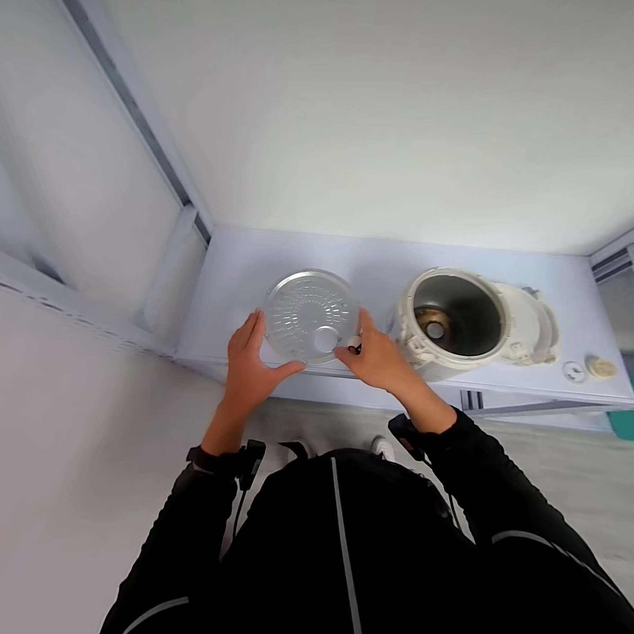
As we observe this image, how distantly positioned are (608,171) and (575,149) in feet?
0.318

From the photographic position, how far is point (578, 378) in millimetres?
633

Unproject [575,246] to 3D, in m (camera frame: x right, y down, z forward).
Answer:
(0.780, -0.212, 0.804)

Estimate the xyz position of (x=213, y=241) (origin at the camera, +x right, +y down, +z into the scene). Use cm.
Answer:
(-29.5, -21.4, 76.1)

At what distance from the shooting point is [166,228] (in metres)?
0.637

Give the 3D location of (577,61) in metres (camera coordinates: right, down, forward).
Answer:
(0.618, -0.607, 0.633)

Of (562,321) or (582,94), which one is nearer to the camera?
(582,94)

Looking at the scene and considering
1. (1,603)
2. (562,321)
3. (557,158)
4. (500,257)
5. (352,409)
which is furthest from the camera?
(352,409)

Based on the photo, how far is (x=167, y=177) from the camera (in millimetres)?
628

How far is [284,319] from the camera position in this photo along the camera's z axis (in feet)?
1.636

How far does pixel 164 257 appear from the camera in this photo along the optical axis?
2.080ft

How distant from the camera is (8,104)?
31.1cm

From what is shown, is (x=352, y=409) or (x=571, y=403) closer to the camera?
(x=571, y=403)

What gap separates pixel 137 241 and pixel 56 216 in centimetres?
17.6

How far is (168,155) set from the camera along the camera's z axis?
570 millimetres

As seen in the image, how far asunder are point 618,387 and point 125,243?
3.971 feet

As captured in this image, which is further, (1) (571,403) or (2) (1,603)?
(1) (571,403)

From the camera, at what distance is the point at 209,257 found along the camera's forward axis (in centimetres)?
73.5

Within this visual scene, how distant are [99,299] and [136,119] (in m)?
0.357

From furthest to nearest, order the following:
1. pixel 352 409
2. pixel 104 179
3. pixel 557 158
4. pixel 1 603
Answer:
pixel 352 409
pixel 557 158
pixel 104 179
pixel 1 603

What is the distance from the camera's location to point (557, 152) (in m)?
0.733

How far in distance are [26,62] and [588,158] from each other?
3.742 ft

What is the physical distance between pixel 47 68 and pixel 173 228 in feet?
1.056
